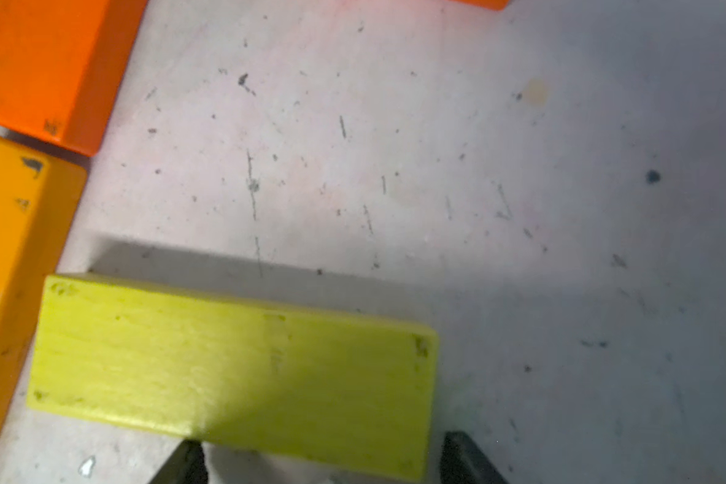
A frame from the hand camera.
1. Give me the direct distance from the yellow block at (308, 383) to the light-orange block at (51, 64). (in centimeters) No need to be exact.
9 cm
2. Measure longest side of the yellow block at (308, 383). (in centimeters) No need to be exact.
9 cm
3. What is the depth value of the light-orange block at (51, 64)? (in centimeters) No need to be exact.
10 cm
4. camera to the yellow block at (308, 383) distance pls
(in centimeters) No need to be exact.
9 cm
